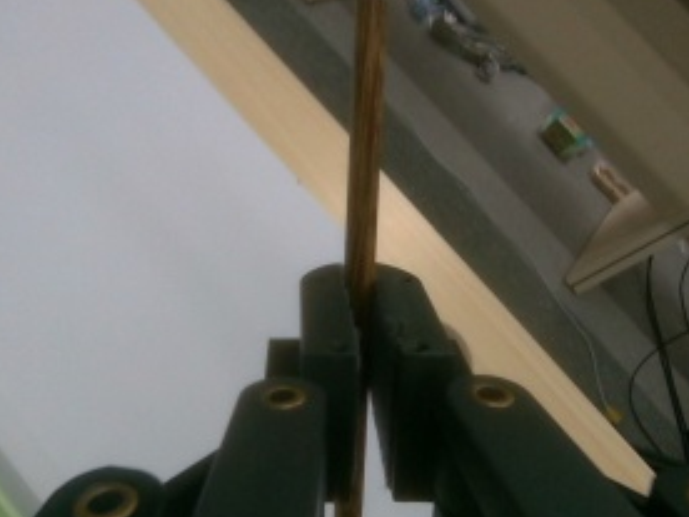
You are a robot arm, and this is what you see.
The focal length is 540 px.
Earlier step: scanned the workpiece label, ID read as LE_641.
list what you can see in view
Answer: Black gripper jaws, a brown wooden stick, a white surface with a light wood edge, grey flooring, dark cables and a few small items on the floor.
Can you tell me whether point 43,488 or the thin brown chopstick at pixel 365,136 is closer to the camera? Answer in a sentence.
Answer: The thin brown chopstick at pixel 365,136 sits closer.
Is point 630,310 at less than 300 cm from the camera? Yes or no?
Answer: Yes
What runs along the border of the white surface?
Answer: A pale wood strip runs along its edge, next to the grey floor area.
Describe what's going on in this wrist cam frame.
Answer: A dark gripper with brass-coloured rings at its joints has its jaws closed on a thin brown wooden stick. Below is a white surface with a pale wood edge. Past the edge there's a grey floor with some cables and a few small items on it.
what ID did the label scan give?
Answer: The label scan gave LE_641.
